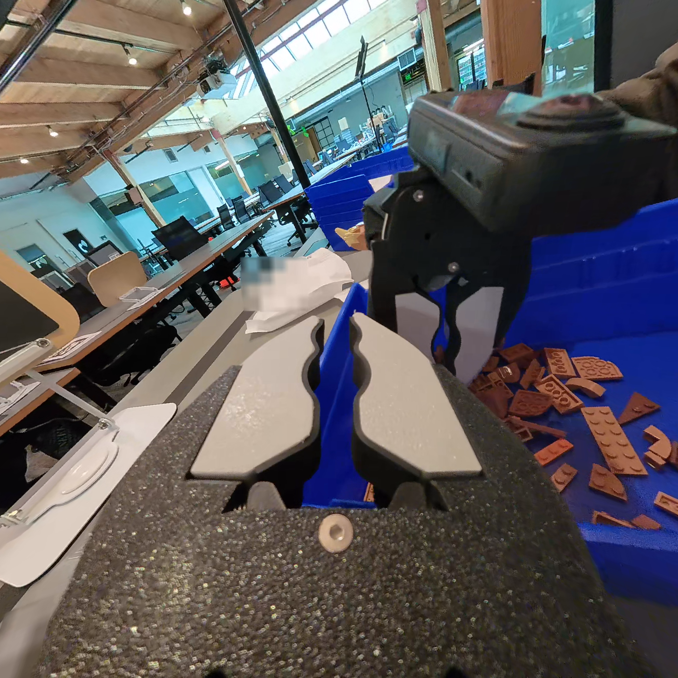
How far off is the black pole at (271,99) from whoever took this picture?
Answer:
roughly 129.0 cm
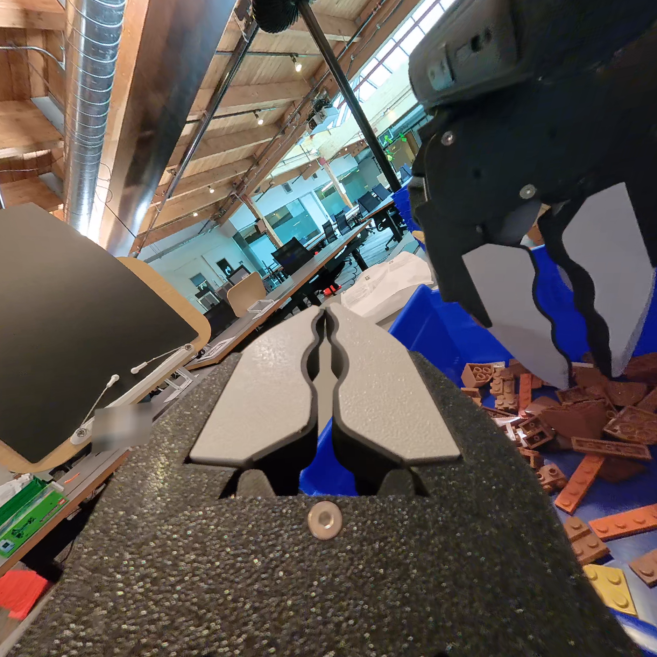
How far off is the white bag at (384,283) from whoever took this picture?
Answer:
roughly 56.7 cm
